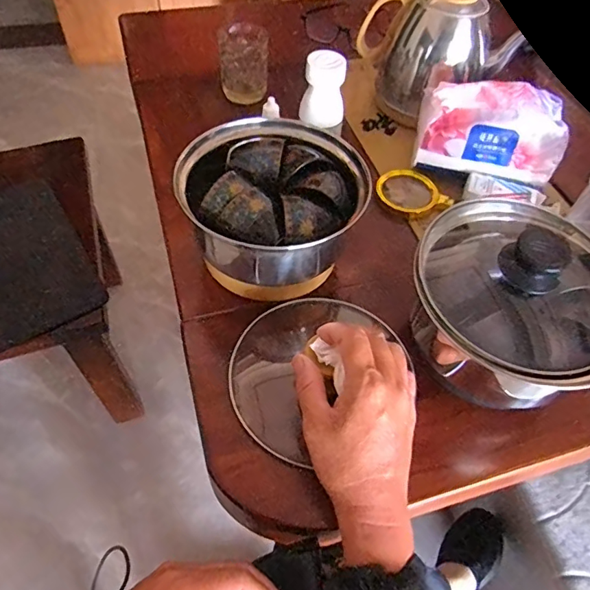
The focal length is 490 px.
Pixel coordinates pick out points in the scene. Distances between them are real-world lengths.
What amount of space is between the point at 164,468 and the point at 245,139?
2.586 feet

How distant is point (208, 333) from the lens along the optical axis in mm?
429

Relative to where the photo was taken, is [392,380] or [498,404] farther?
[498,404]

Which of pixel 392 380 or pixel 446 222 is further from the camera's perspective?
pixel 446 222

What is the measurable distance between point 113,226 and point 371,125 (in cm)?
104.0

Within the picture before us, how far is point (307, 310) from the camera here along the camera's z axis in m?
0.45

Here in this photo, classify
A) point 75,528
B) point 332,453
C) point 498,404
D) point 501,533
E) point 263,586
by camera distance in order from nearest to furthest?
point 263,586
point 332,453
point 498,404
point 501,533
point 75,528

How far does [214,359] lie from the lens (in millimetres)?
418

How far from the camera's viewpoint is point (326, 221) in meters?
0.40

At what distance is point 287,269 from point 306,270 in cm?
1.6

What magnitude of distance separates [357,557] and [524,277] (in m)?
0.22

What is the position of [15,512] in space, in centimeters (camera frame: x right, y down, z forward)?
(-55.4, 43.2, 96.5)

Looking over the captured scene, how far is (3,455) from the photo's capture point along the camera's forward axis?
3.365ft

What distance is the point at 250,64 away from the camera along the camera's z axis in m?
0.60

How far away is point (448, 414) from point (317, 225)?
0.615 ft

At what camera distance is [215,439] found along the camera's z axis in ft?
1.24

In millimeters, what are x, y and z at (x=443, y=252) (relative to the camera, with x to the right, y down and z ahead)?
(140, -40, 457)

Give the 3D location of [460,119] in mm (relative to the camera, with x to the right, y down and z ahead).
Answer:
(180, -190, 528)

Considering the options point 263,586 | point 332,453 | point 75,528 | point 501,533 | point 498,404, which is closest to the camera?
point 263,586

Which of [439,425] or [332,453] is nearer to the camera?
[332,453]

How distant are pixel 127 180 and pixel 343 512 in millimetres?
1420

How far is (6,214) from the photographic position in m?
0.89

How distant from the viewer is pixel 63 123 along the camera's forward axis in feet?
5.38
